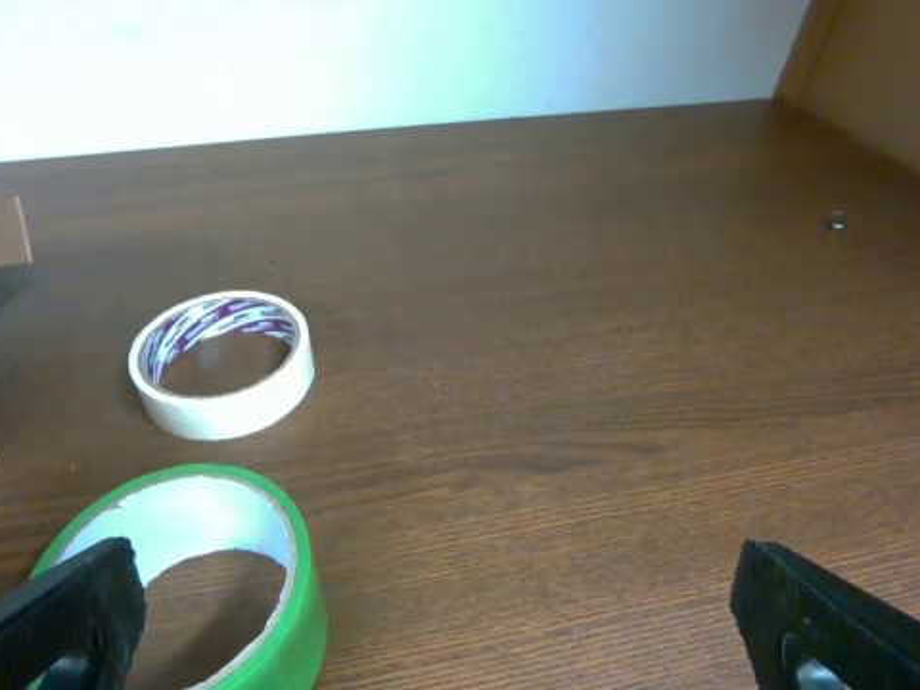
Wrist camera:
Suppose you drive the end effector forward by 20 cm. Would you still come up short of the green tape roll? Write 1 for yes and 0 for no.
0

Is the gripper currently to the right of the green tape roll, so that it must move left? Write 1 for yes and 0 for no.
1

